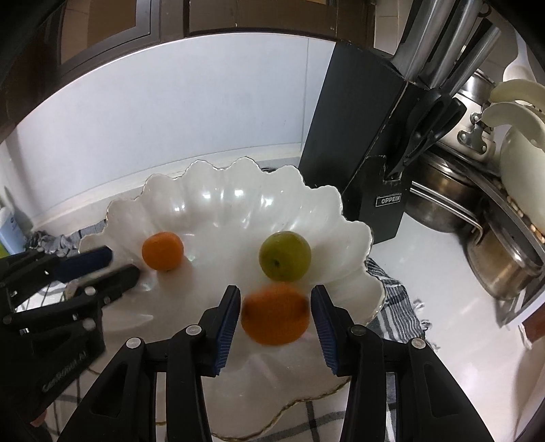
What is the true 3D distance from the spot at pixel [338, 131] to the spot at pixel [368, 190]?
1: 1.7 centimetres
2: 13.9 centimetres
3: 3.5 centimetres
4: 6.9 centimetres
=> 4: 6.9 centimetres
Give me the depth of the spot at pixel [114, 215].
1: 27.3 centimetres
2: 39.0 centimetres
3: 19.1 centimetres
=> 3: 19.1 centimetres
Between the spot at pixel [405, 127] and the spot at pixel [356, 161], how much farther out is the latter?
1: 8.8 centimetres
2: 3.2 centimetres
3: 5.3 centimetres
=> 3: 5.3 centimetres
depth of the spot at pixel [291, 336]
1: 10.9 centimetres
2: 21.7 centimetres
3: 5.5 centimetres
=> 1: 10.9 centimetres
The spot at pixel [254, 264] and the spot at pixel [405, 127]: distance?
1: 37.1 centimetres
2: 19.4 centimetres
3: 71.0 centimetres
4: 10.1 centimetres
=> 2: 19.4 centimetres
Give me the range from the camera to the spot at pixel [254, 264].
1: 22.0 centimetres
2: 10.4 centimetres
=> 1: 22.0 centimetres
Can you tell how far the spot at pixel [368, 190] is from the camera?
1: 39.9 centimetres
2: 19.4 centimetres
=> 2: 19.4 centimetres
